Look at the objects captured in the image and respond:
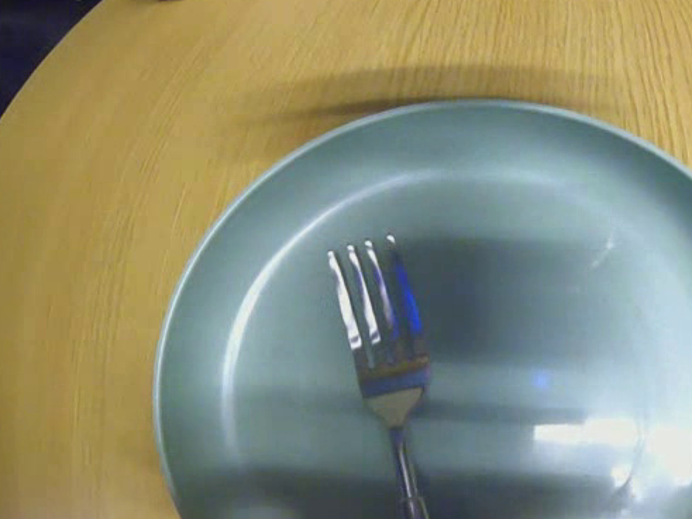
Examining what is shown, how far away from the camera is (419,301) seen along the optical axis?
0.490 feet

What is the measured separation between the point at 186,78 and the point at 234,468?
24.7cm

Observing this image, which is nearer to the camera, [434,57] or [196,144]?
[434,57]

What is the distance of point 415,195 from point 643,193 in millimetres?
78

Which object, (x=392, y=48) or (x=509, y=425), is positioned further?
(x=392, y=48)

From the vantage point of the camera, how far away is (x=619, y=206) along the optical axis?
0.137m

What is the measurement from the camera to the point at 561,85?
17.3 centimetres

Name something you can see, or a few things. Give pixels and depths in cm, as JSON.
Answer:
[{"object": "fork", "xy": [391, 365], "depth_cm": 14.3}, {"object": "plate", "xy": [656, 268], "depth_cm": 12.9}]

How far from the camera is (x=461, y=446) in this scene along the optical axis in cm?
13.0

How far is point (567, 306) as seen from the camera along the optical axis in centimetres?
13.6

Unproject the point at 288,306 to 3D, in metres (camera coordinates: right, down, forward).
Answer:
(-0.020, 0.018, 0.160)

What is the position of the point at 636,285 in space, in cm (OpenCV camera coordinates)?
(9.4, 0.5, 13.0)

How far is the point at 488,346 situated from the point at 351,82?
0.499ft

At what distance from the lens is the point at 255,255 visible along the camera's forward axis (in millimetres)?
157

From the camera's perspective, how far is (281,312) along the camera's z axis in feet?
0.525

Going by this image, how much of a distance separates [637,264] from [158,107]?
0.265m

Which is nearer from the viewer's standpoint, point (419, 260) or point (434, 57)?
point (419, 260)

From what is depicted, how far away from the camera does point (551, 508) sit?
115mm
